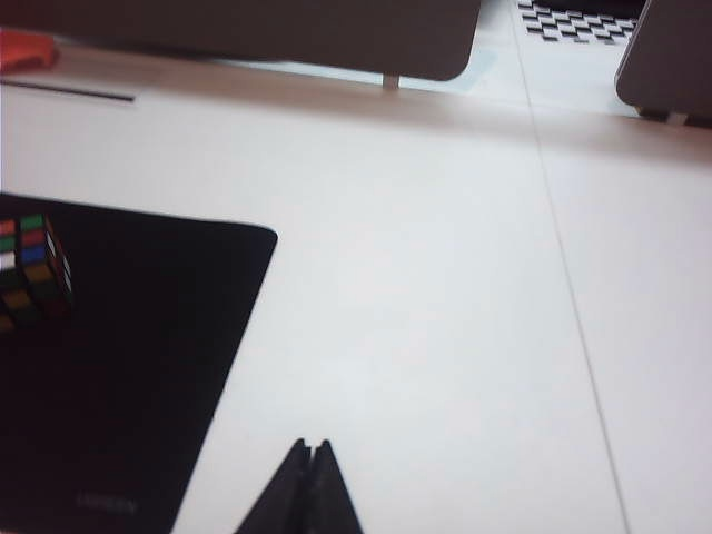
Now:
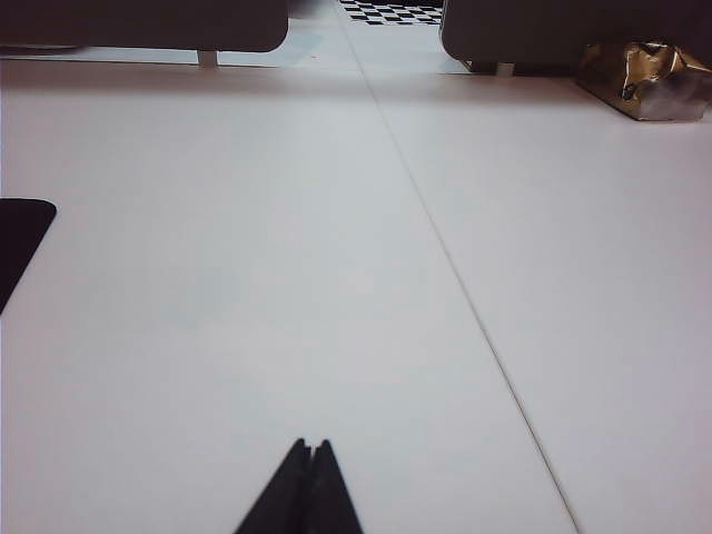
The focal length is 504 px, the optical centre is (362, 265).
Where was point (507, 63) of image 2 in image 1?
[680, 114]
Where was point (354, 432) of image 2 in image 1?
[483, 475]
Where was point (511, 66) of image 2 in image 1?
[683, 116]
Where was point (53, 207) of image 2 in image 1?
[276, 235]
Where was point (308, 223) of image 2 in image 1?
[464, 277]
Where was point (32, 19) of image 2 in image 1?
[256, 37]
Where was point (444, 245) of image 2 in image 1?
[579, 320]
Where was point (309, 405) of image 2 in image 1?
[453, 445]
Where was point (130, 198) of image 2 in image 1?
[328, 230]
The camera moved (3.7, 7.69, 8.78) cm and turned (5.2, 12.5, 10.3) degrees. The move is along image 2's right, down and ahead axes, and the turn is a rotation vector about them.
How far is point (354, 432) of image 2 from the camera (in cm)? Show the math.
In image 1: (483, 475)
Lens distortion: small
Without the rotation = (483, 475) rotated by (-5.2, -12.5, -10.3) degrees = (413, 506)
Parallax in y = 506 - 432 = 74 px
Pixels from centre = 506 - 265 = 241 px
Depth = (focal length · move down - pixels from centre · move ahead) / parallax = (504 · 7.69 - 241 · 8.78) / 74 = (3875.76 - 2115.98) / 74 = 1759.78 / 74 = 23.8 cm
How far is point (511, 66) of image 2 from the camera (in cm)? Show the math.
In image 1: (683, 116)
Lens distortion: small
Without the rotation = (683, 116) rotated by (-5.2, -12.5, -10.3) degrees = (517, 137)
Parallax in y = 137 - 66 = 71 px
Pixels from centre = 137 - 265 = -128 px
Depth = (focal length · move down - pixels from centre · move ahead) / parallax = (504 · 7.69 - (-128) · 8.78) / 71 = (3875.76 - (-1123.84)) / 71 = 4999.6 / 71 = 70.4 cm
